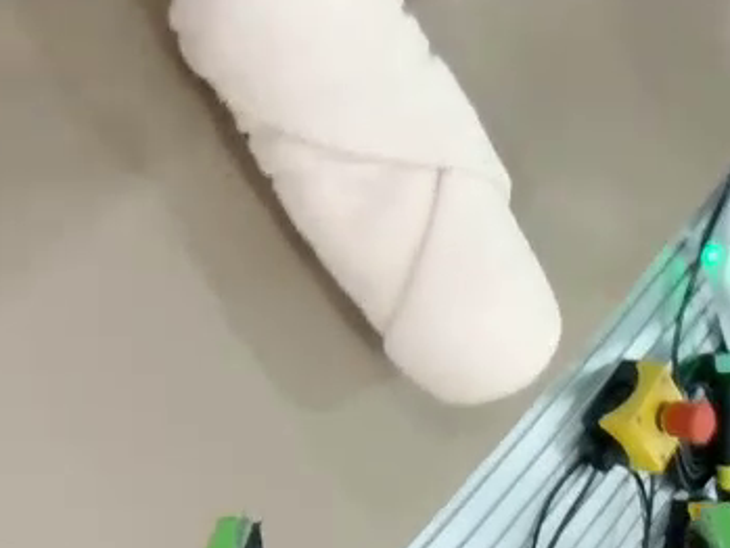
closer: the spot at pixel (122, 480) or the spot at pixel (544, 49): The spot at pixel (122, 480)
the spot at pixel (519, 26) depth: 39 cm
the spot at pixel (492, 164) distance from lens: 29 cm
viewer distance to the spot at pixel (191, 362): 30 cm
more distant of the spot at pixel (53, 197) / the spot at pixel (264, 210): The spot at pixel (264, 210)
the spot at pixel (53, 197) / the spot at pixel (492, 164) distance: 17 cm
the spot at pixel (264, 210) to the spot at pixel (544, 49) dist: 19 cm
